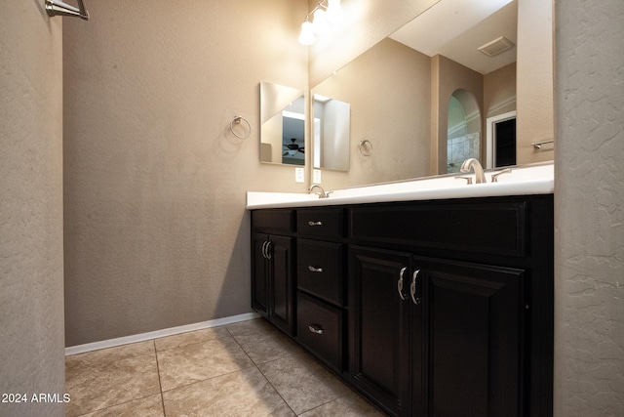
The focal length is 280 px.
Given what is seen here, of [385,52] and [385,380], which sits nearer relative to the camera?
[385,380]

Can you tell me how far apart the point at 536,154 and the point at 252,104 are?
1.66m

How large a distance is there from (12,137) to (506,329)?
107 cm

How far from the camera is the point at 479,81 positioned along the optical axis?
1.22 m

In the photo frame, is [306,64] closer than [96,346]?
No

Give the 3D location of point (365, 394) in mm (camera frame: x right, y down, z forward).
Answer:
(186, 648, 977)

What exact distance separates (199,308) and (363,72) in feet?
6.08

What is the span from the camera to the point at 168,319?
1708 millimetres

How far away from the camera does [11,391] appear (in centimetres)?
48

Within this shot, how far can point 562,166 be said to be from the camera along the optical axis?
0.46 meters

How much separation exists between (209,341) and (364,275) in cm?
113

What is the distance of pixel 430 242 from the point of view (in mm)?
779

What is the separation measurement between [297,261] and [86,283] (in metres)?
1.16

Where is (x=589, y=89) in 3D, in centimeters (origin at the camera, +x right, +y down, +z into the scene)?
(43, -18, 43)

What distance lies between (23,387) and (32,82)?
65 cm

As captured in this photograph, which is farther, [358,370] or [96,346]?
[96,346]

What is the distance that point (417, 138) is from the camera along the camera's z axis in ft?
4.90

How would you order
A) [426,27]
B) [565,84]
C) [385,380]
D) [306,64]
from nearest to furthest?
[565,84] → [385,380] → [426,27] → [306,64]

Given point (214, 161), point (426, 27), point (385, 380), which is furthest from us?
point (214, 161)

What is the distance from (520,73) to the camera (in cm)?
110

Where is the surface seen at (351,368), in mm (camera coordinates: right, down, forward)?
(148, 599, 1045)

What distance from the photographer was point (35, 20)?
68 centimetres

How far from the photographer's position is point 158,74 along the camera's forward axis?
1.68m
